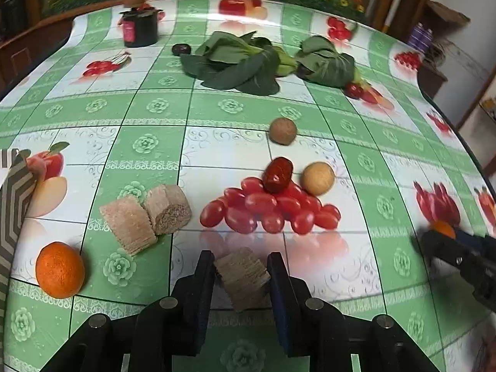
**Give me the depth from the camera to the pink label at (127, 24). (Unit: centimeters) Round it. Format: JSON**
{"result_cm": 25}

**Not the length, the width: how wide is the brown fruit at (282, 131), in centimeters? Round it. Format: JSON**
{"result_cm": 2}

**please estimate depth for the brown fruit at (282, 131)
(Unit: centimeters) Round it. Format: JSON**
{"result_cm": 18}

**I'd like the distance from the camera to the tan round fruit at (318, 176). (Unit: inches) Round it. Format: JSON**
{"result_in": 6}

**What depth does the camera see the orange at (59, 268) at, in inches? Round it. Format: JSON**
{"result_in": 4}

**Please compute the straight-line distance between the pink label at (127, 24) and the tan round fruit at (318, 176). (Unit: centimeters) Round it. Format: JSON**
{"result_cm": 34}

